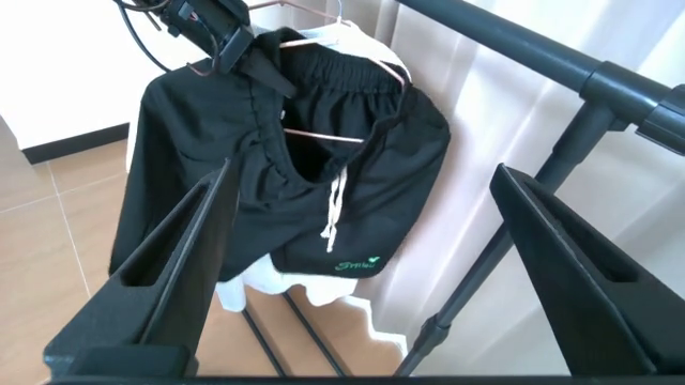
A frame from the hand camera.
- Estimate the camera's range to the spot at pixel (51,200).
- ~143.7 centimeters
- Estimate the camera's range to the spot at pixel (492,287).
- ~77.4 centimeters
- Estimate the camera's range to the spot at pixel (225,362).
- ~110.2 centimeters
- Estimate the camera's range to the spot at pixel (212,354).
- ~111.2 centimeters
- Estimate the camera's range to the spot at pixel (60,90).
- ~144.7 centimeters
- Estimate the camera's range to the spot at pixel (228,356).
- ~111.3 centimeters
